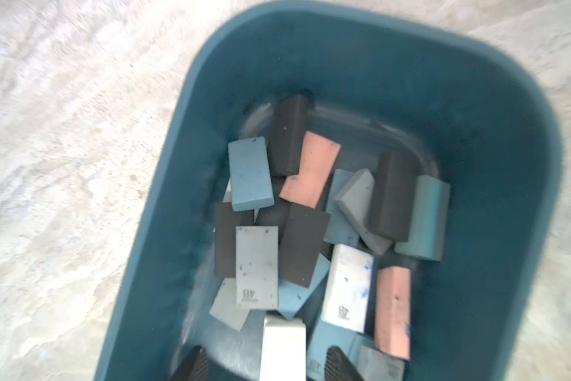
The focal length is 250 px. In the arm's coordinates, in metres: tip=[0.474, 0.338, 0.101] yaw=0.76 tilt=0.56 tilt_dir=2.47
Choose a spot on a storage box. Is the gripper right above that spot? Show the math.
Storage box: at (505, 188)
Spot straight below the gripper: (278, 313)
Gap right in the image ~ 0.107 m
Gap up in the image ~ 0.066 m
Image right, in the arm's axes = (cos(yaw), sin(yaw)) = (cos(0.76), sin(0.76)) = (0.725, 0.689)
Image up, in the arm's axes = (-sin(yaw), cos(yaw)) = (-0.689, 0.725)
Move = gap right * image right + gap up * image up = 0.107 * (0.725, 0.689) + 0.066 * (-0.689, 0.725) = (0.032, 0.122) m
Goal = tip + move = (0.474, 0.338) + (0.032, 0.122) = (0.506, 0.460) m
Distance to move = sqrt(0.032**2 + 0.122**2) = 0.126 m
Lined up (within 0.02 m)? 0.126 >= 0.02, so no
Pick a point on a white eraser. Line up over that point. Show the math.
White eraser: at (284, 365)
Spot straight below the gripper: (278, 313)
Gap right in the image ~ 0.004 m
Gap up in the image ~ -0.026 m
Image right, in the arm's axes = (cos(yaw), sin(yaw)) = (cos(0.76), sin(0.76)) = (0.725, 0.689)
Image up, in the arm's axes = (-sin(yaw), cos(yaw)) = (-0.689, 0.725)
Move = gap right * image right + gap up * image up = 0.004 * (0.725, 0.689) + (-0.026) * (-0.689, 0.725) = (0.021, -0.016) m
Goal = tip + move = (0.474, 0.338) + (0.021, -0.016) = (0.495, 0.322) m
Distance to move = sqrt(0.021**2 + (-0.016)**2) = 0.026 m
Already lined up (within 0.02 m)? 0.026 >= 0.02, so no
